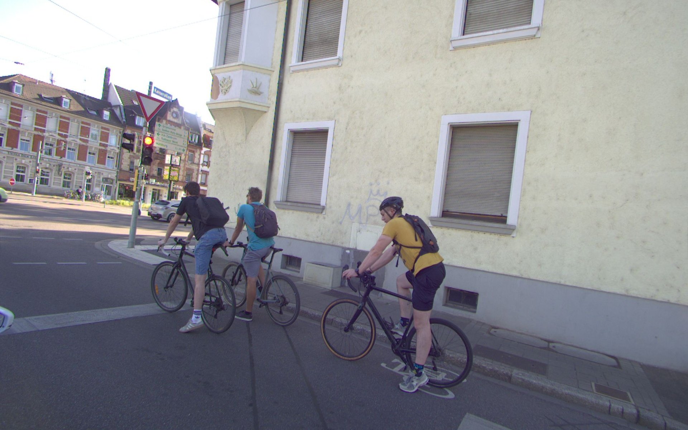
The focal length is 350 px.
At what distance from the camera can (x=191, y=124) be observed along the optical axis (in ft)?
220

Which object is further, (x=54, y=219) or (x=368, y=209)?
(x=54, y=219)

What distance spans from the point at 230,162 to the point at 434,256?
25.5 feet

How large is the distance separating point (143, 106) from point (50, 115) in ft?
167

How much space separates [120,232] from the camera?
14213mm

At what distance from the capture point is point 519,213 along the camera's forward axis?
6051 millimetres

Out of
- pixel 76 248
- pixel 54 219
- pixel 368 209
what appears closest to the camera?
pixel 368 209

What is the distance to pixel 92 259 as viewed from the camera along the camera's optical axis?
804cm

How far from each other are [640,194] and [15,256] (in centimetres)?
1128

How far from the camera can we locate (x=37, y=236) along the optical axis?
10.1 meters

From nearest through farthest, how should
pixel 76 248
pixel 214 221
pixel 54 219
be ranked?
pixel 214 221
pixel 76 248
pixel 54 219

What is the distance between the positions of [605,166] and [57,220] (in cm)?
1868

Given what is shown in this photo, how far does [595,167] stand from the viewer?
218 inches

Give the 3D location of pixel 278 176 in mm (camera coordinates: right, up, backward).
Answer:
(-1686, 1174, -8936)

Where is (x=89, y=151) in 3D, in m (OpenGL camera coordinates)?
(-37.03, 10.18, -51.07)

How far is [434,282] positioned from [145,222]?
70.3ft

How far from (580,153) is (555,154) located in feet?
1.12

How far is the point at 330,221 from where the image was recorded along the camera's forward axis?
26.4ft

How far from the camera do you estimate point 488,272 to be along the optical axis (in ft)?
20.5

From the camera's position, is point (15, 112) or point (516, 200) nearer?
point (516, 200)

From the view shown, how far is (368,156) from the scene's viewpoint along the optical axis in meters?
7.60

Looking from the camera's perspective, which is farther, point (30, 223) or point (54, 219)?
point (54, 219)

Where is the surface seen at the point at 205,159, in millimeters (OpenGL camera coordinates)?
(-26791, 11870, -67503)
